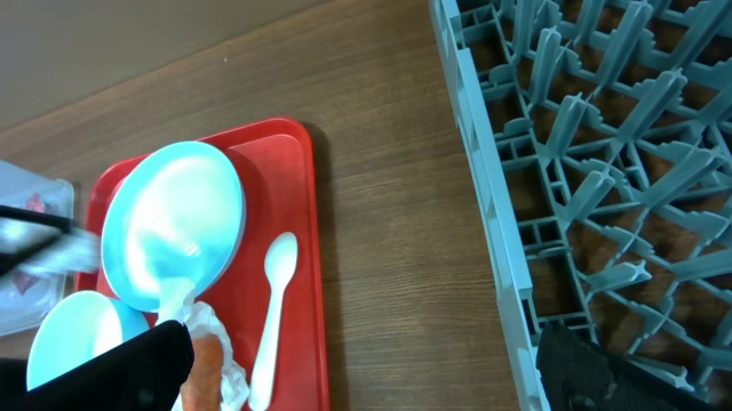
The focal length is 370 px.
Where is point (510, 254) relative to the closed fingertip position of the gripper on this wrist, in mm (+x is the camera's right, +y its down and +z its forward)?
(81, -8, 105)

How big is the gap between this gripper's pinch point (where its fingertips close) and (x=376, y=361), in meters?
0.228

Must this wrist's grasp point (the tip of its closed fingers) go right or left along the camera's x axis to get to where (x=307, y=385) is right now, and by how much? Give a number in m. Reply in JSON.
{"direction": "left", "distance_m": 0.046}

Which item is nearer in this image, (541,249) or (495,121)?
(541,249)

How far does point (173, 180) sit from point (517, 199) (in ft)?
1.196

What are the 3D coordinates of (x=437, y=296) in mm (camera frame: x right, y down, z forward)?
(62, 75, 302)

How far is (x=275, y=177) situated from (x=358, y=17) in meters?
0.204

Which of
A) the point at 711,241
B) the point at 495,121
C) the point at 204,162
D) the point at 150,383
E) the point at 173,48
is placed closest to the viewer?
the point at 150,383

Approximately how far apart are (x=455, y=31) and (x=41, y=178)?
0.501 metres

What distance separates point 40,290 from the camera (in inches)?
16.57

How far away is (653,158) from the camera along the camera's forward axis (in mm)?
273

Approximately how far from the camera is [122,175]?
0.452 metres

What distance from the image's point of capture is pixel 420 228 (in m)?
0.323

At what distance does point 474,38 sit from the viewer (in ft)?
1.163

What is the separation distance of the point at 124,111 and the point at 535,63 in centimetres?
50.3

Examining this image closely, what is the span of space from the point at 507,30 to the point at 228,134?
0.984 feet

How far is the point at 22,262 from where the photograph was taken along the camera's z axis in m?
0.287

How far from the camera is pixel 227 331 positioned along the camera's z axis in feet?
1.144

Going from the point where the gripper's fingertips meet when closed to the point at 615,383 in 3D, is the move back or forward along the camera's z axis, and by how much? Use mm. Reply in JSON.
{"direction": "back", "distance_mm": 28}

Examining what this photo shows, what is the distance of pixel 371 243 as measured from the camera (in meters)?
0.333

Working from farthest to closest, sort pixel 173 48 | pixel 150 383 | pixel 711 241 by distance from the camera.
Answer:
pixel 173 48 > pixel 711 241 > pixel 150 383

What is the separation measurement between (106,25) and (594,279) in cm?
55.6

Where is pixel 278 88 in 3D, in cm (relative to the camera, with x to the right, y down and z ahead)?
(-9.4, -13.2, 42.1)

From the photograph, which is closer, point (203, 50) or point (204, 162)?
point (204, 162)

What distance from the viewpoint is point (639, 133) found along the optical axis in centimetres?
26.4

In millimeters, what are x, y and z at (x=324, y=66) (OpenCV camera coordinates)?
(-41, -153, 410)

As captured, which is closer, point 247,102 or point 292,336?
point 292,336
